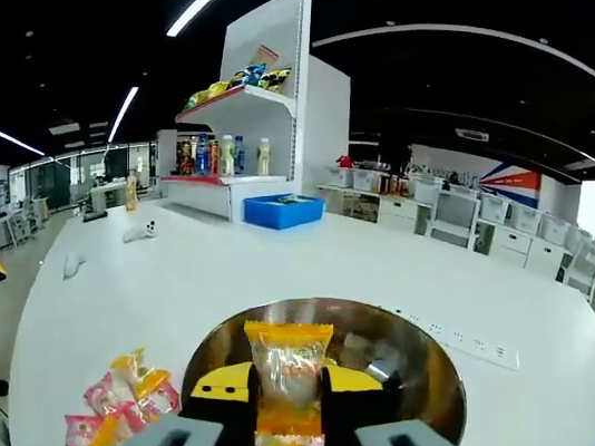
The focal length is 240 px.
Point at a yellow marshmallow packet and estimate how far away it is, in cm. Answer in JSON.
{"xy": [288, 357], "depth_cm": 10.5}
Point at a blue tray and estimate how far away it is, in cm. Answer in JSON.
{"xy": [281, 210], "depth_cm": 76.9}
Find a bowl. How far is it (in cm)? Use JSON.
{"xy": [418, 364], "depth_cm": 15.8}
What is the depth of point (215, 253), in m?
0.571
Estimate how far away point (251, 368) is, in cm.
10.0
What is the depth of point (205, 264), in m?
0.504
